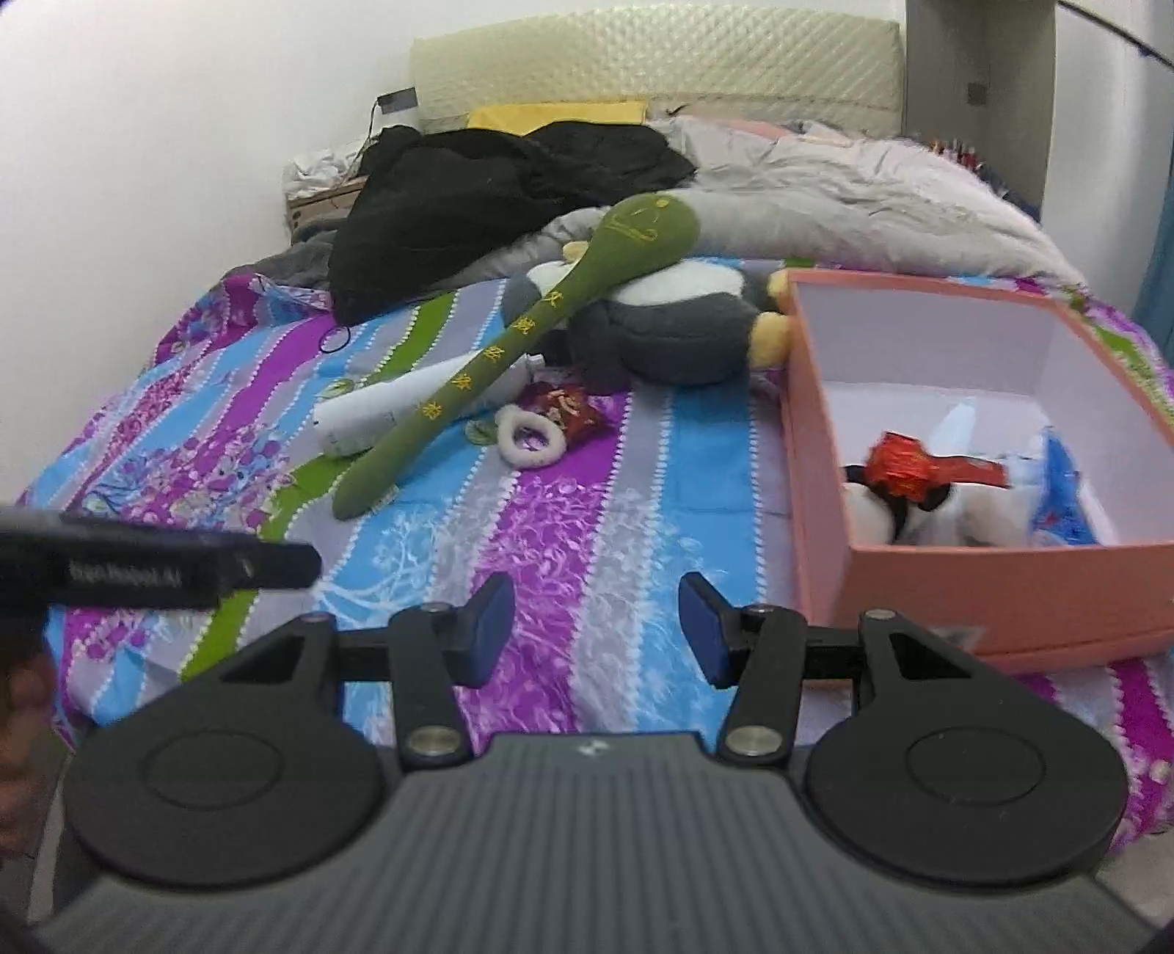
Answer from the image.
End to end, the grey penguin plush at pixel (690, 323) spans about 9.1 inches.
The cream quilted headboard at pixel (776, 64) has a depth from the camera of 58.4 inches.
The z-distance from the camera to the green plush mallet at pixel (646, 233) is 19.3 inches.
